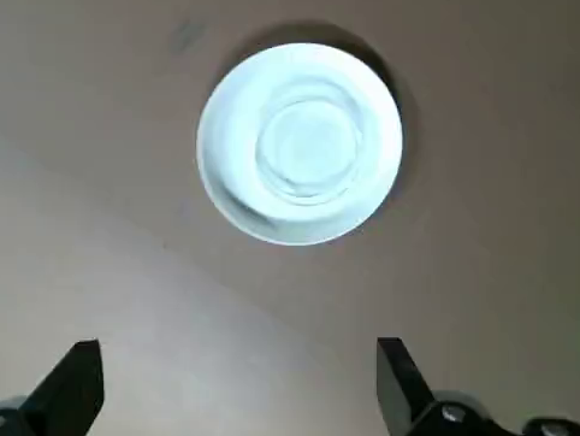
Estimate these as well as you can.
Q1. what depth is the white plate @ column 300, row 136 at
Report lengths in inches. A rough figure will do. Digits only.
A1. 17

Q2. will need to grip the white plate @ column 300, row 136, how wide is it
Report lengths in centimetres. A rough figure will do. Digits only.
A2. 18

